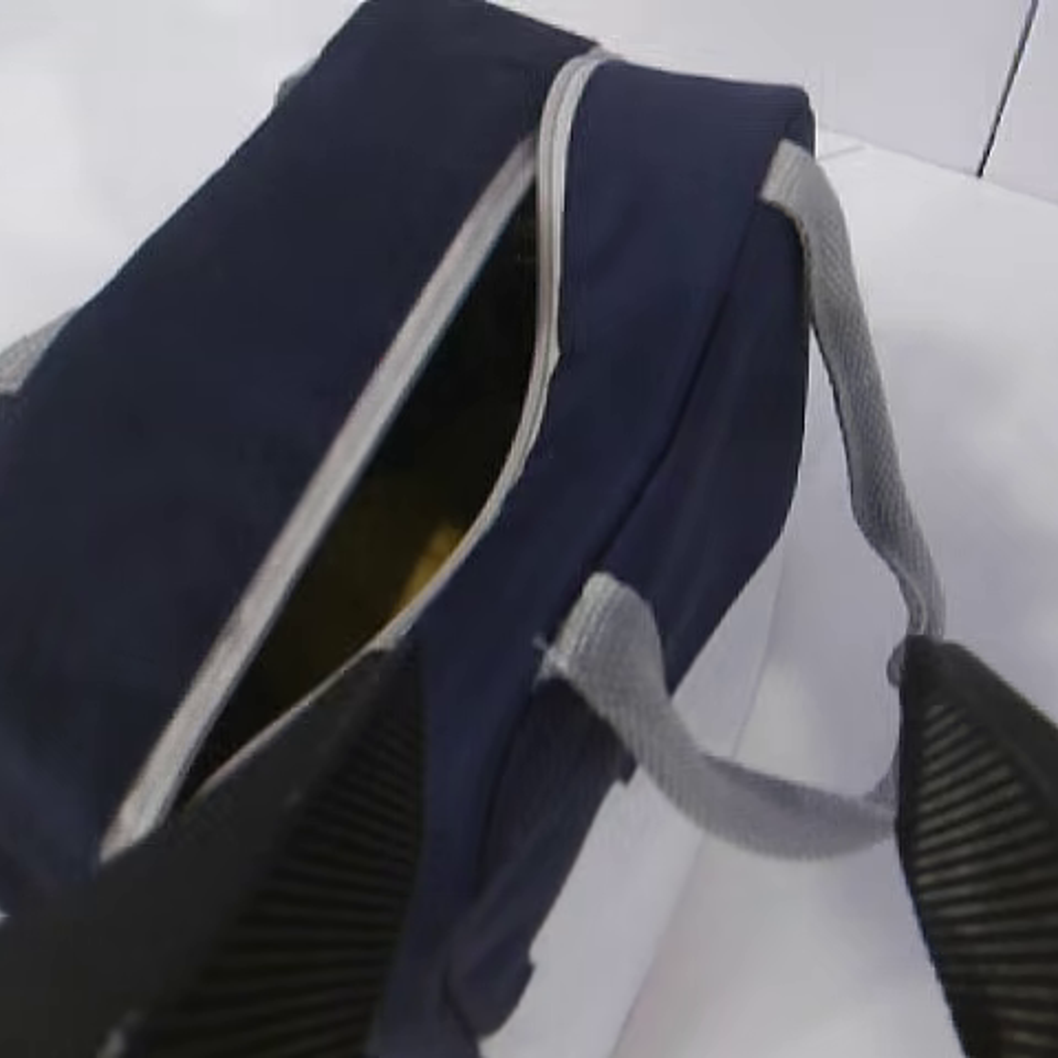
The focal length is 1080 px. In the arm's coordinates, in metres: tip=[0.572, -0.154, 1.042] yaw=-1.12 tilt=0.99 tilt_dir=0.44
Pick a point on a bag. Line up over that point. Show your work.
Bag: at (340, 794)
Where the gripper would land: (633, 1015)
Gap right in the picture ≈ -0.028 m
Gap up in the picture ≈ -0.016 m, after correcting for the viewing angle (in raw pixels, the point is above the landing spot)
Picture right, in the arm's axes = (cos(yaw), sin(yaw)) = (cos(-1.12), sin(-1.12)) = (0.436, -0.900)
Picture up, in the arm's axes = (-sin(yaw), cos(yaw)) = (0.900, 0.436)
Move = gap right × picture right + gap up × picture up = -0.028 × (0.436, -0.900) + (-0.016) × (0.900, 0.436) = (-0.027, 0.018) m
New position = tip + move = (0.572, -0.154) + (-0.027, 0.018) = (0.545, -0.136) m
Distance to move = √((-0.027)² + 0.018²) = 0.032 m
Lined up already (within 0.02 m)? 0.032 ≥ 0.02, so no
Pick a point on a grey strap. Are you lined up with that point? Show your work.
Grey strap: at (605, 651)
Where the gripper would land: (633, 1015)
Gap right in the picture ≈ -0.007 m
Gap up in the picture ≈ 0.025 m
Picture right, in the arm's axes = (cos(yaw), sin(yaw)) = (cos(-1.12), sin(-1.12)) = (0.436, -0.900)
Picture up, in the arm's axes = (-sin(yaw), cos(yaw)) = (0.900, 0.436)
Move = gap right × picture right + gap up × picture up = -0.007 × (0.436, -0.900) + 0.025 × (0.900, 0.436) = (0.019, 0.017) m
New position = tip + move = (0.572, -0.154) + (0.019, 0.017) = (0.591, -0.137) m
Distance to move = √(0.019² + 0.017²) = 0.025 m
Lined up (within 0.02 m)? 0.025 ≥ 0.02, so no
